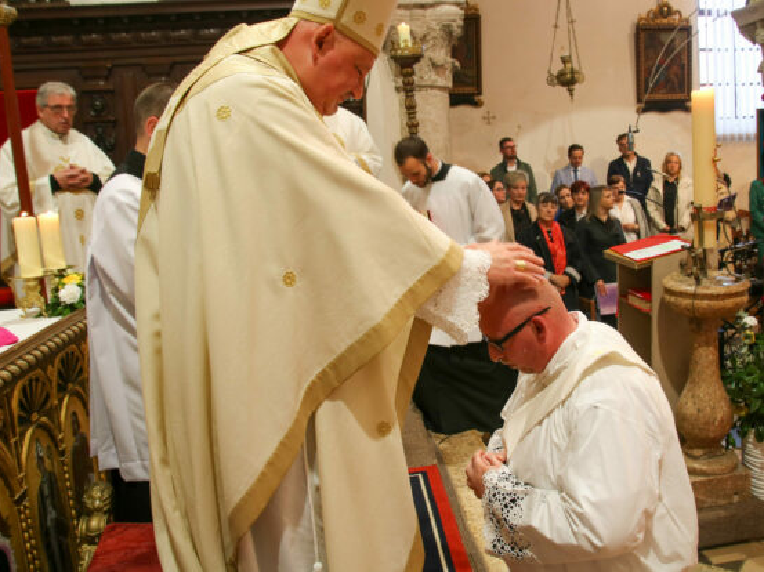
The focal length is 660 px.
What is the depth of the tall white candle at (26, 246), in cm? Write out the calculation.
Opposite edges: (23, 213), (31, 279)
True size ≈ 30.5 cm
Size in pixels = √((31 - 23)² + (279 - 213)²) = 66 px
Depth = focal length · true size / size in pixels = 660 · 30.5 / 66 = 305.0 cm
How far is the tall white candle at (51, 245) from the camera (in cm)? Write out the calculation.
Opposite edges: (46, 211), (55, 272)
True size ≈ 28.9 cm
Size in pixels = √((55 - 46)² + (272 - 211)²) = 62 px
Depth = focal length · true size / size in pixels = 660 · 28.9 / 62 = 307.6 cm
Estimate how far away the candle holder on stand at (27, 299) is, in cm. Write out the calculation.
Opposite edges: (29, 278), (29, 317)
True size ≈ 17.1 cm
Size in pixels = 317 - 278 = 39 px
Depth = focal length · true size / size in pixels = 660 · 17.1 / 39 = 289.4 cm
